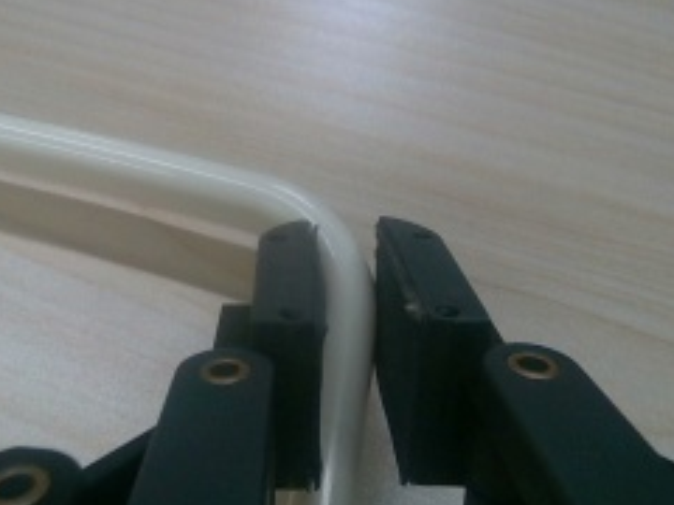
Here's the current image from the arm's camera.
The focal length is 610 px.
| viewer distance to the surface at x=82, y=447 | 4 inches |
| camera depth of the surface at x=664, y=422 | 5 inches |
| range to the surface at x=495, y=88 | 7 inches |
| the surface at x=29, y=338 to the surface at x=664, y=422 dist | 5 inches |
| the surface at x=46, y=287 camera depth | 5 inches |
